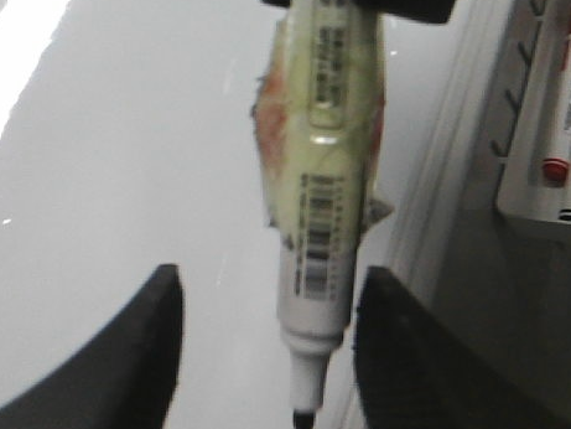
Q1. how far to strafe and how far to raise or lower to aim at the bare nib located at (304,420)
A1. Correction is 7 mm to the right and 28 mm down.

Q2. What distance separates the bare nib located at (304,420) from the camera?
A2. Approximately 127 mm.

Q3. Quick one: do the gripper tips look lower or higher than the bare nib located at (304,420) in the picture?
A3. The gripper tips are higher in the picture.

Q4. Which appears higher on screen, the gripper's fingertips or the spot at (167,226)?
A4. The spot at (167,226) is higher in the shot.

